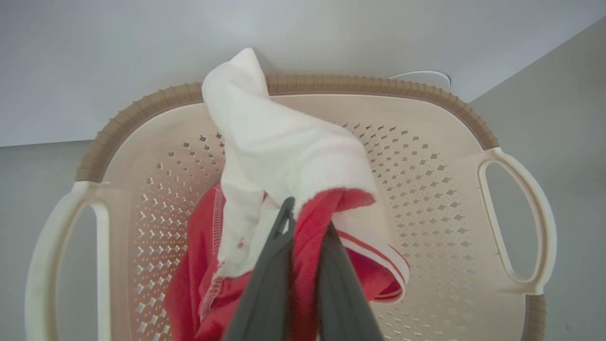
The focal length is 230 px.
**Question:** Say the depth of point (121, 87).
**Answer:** 15.3 cm

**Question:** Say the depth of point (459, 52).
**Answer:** 16.8 cm

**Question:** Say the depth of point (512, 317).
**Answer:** 16.2 cm

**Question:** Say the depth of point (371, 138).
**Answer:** 22.5 cm

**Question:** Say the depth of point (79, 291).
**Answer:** 24.3 cm

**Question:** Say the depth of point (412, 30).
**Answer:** 14.0 cm

